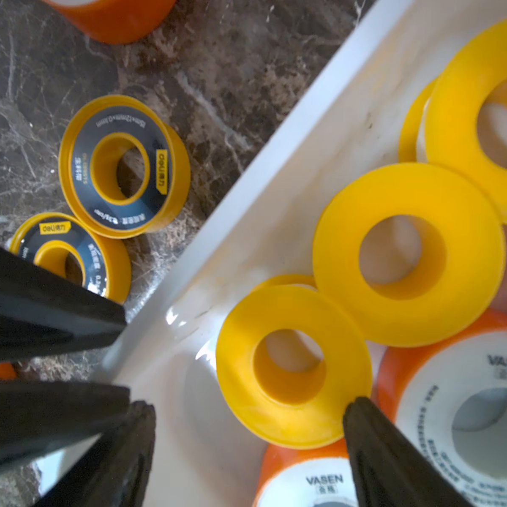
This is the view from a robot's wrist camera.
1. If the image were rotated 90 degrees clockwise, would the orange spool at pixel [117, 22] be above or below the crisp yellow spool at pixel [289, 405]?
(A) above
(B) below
(A)
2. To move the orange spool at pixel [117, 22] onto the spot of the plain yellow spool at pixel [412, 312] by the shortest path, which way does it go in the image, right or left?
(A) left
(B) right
(B)
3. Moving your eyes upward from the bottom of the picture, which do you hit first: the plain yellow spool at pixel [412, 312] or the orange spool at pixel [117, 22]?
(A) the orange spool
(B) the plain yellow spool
(B)
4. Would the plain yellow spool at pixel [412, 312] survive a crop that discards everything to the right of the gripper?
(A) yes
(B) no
(B)
